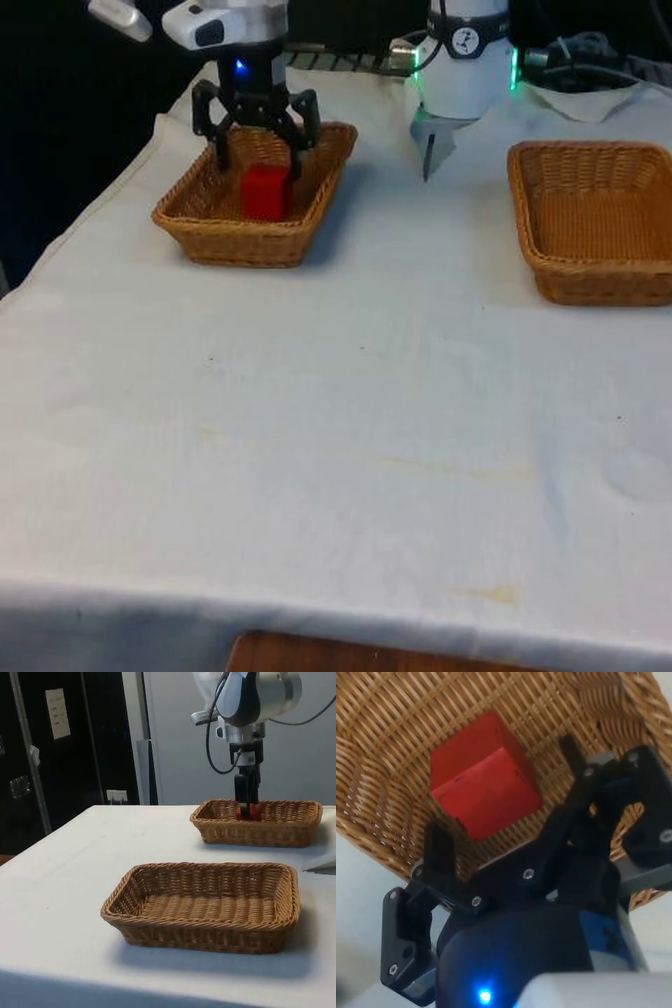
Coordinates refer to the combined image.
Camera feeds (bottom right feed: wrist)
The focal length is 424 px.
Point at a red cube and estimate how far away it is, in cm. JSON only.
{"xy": [484, 782], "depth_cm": 23.1}
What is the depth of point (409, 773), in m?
0.289
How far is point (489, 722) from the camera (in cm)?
24.7
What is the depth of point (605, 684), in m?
0.237
